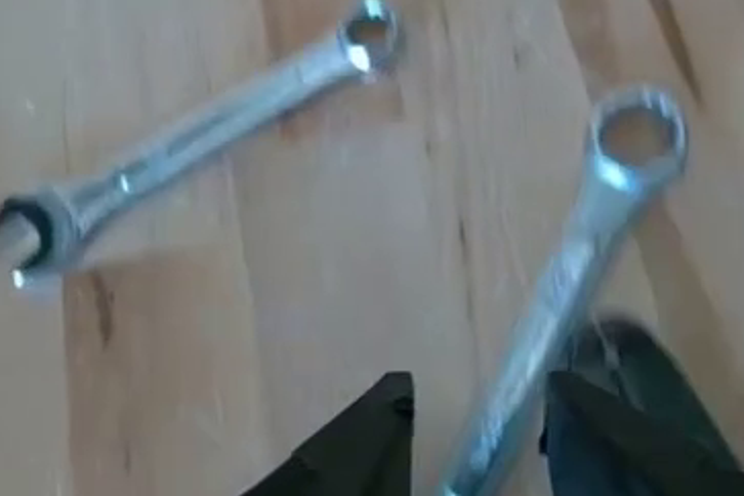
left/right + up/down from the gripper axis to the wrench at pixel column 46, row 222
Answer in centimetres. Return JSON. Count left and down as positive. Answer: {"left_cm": 10.0, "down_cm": -1.6}
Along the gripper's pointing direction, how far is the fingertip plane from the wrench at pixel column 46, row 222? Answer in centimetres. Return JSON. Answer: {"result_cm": 5.5}
